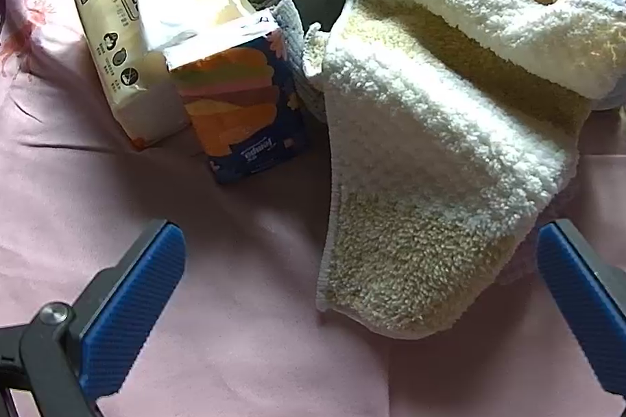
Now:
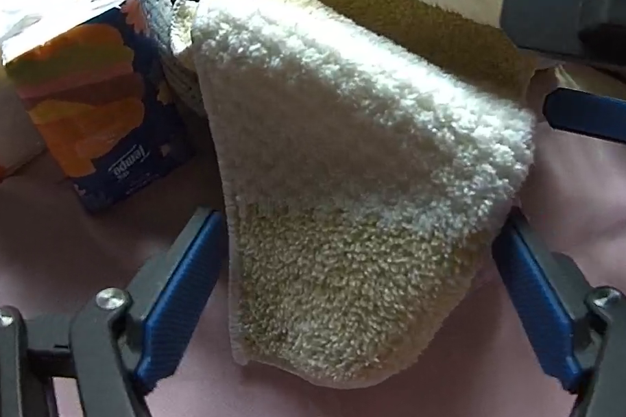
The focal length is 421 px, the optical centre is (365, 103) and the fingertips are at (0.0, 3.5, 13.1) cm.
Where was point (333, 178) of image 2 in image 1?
[413, 182]
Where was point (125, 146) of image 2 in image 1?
[257, 137]
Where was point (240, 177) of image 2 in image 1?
[347, 173]
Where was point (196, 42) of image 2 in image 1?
[325, 72]
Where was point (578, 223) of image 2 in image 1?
[613, 247]
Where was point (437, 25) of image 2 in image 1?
[512, 72]
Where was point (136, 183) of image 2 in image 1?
[261, 165]
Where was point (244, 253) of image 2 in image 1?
[340, 227]
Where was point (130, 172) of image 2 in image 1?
[258, 156]
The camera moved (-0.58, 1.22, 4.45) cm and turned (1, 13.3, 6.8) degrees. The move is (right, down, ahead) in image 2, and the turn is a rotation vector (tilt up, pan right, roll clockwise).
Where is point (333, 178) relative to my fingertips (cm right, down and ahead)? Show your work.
Match in image 1: (413, 182)
Lens distortion: too large to triangulate
Depth by eye ≈ 10.9 cm
Right of the camera = (x - centre x) * depth / focal length = (333 - 365) * 10.9 / 421 = -0.8 cm
Down from the camera = (y - centre y) * depth / focal length = (178 - 103) * 10.9 / 421 = 1.9 cm
Offset = (right, down, depth) - fingertips = (-0.8, 1.9, 10.9) - (0.0, 3.5, 13.1) = (-0.8, -1.6, -2.2) cm
Between the fingers? no
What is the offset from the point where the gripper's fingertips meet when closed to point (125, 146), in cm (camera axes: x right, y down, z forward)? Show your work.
Match in image 1: (257, 137)
Lens distortion: too large to triangulate
Depth by eye ≈ 13.0 cm
Right of the camera ≈ -8.4 cm
Down from the camera ≈ 1.5 cm
Offset = (right, down, depth) - fingertips = (-8.4, 1.5, 13.0) - (0.0, 3.5, 13.1) = (-8.4, -2.0, -0.1) cm
Between the fingers? no
